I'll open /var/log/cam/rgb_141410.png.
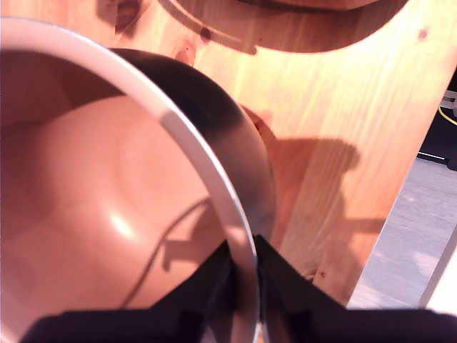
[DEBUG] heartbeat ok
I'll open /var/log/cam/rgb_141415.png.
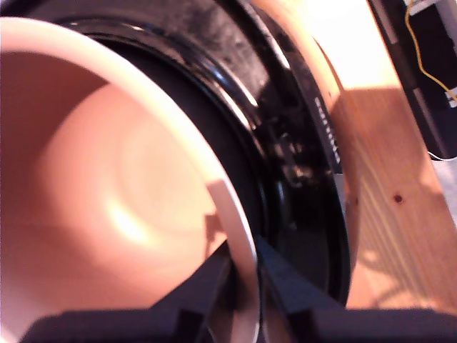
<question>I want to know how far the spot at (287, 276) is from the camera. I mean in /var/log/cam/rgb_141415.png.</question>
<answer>Roughly 9.5 cm from the viewpoint.</answer>
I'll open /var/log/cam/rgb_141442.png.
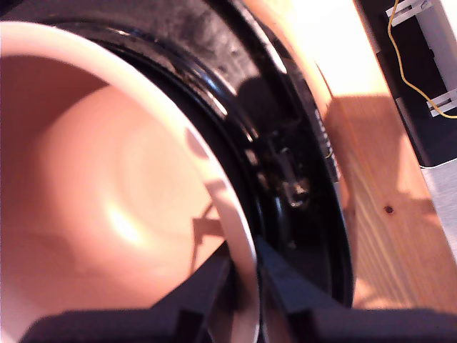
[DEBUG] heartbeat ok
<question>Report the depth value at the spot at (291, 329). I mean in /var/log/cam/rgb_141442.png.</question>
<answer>About 7.1 cm from the camera.</answer>
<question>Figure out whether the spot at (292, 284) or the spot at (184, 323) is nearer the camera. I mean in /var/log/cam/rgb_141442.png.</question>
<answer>Pretty sure it's the spot at (184, 323).</answer>
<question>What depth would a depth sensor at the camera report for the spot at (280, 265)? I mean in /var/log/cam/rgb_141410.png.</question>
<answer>The spot at (280, 265) sits about 10.2 cm away.</answer>
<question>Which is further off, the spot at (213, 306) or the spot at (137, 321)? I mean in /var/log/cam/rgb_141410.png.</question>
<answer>Looks like the spot at (213, 306).</answer>
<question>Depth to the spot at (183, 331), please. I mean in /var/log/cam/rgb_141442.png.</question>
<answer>Estimated at 6.1 cm.</answer>
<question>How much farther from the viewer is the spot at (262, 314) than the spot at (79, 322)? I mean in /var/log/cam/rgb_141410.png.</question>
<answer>Roughly 5.1 cm.</answer>
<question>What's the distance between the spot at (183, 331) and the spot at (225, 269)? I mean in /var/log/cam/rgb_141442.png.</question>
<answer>Best guess: 4.1 cm.</answer>
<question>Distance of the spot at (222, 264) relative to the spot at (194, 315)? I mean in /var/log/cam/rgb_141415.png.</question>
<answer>My estimate is 3.2 cm.</answer>
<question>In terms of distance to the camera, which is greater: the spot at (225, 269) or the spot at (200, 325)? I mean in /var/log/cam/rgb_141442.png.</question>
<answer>It would be the spot at (225, 269).</answer>
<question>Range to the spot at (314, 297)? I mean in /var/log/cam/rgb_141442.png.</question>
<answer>Its depth is about 8.3 cm.</answer>
